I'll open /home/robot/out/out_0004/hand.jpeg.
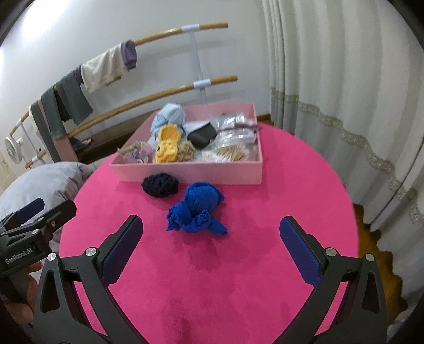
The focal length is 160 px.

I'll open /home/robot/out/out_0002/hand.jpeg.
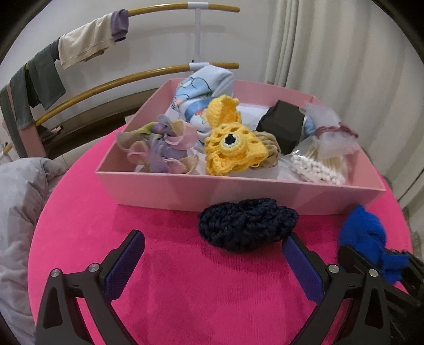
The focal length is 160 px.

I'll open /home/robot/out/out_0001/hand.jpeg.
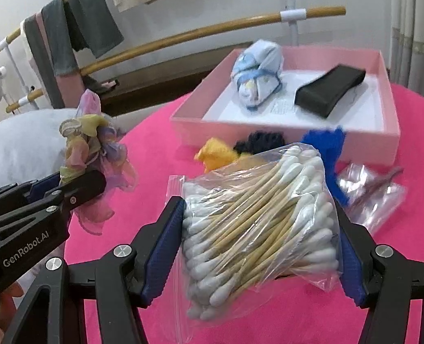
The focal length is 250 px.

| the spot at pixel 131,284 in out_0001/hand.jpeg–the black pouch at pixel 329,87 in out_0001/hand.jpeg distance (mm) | 337 |
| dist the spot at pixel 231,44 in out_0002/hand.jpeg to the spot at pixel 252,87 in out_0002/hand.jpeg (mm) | 1262 |
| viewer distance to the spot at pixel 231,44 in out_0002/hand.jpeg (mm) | 973 |
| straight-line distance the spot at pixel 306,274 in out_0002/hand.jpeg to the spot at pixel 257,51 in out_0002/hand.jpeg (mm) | 1620 |
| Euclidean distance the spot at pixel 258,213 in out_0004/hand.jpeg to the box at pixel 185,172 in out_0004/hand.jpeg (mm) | 126 |
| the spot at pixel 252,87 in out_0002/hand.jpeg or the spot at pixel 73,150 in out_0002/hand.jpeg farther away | spot at pixel 73,150 in out_0002/hand.jpeg |
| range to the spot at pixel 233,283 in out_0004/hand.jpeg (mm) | 152 |
